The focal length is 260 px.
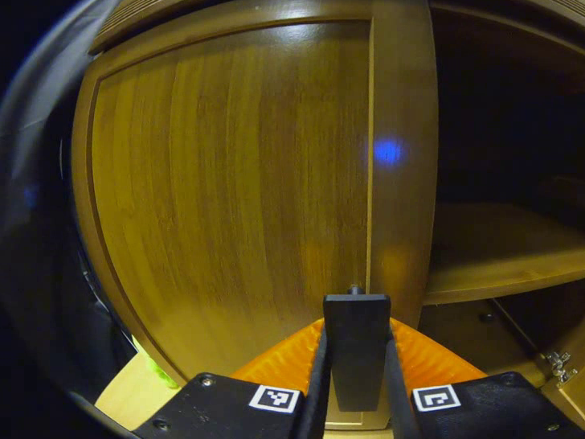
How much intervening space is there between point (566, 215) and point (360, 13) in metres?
0.363

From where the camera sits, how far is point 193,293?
0.180 m

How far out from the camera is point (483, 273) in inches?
5.34

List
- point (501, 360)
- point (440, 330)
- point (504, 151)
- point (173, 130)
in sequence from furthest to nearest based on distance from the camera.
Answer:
1. point (440, 330)
2. point (504, 151)
3. point (501, 360)
4. point (173, 130)

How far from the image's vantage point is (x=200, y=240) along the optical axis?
16.0 cm

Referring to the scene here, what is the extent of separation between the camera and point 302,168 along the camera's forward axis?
5.13 inches

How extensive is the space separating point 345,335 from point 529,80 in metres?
0.394

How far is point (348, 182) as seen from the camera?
0.128m

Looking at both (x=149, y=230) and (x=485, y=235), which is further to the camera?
(x=485, y=235)

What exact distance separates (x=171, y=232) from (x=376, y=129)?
0.147 m

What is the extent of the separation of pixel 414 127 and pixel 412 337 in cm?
12.0

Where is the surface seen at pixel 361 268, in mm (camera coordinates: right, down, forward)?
(39, 33, 145)

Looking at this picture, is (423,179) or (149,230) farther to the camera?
(149,230)

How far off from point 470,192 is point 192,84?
1.443 feet

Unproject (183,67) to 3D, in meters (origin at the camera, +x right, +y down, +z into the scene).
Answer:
(-0.077, -0.103, 0.124)

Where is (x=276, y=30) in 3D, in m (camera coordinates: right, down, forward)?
(-0.018, -0.115, 0.106)

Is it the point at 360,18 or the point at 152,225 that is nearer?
the point at 360,18

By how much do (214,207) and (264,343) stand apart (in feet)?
0.412

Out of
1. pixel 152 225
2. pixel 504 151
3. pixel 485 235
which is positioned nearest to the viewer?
pixel 152 225

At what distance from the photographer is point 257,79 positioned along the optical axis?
0.119 metres

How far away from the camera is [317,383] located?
0.080m

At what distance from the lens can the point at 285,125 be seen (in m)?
0.124

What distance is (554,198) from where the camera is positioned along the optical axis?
0.218m
